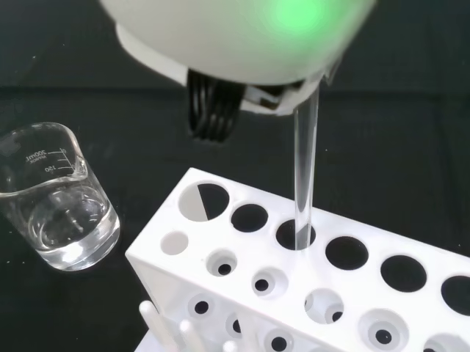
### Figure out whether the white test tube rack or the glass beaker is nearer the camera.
The white test tube rack

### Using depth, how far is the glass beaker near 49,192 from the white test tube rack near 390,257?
Roughly 20.8 cm

